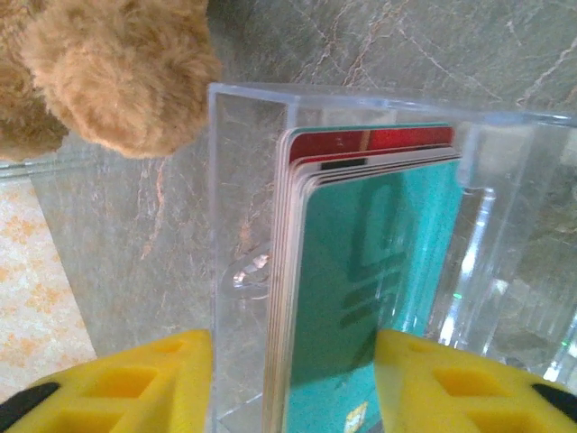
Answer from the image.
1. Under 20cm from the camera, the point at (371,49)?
yes
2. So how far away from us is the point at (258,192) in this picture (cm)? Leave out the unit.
22.1
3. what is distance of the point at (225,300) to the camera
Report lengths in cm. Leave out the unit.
27.5
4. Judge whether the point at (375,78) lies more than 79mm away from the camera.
yes
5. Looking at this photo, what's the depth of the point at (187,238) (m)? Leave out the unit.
0.295
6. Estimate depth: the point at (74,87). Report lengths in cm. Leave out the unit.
11.0
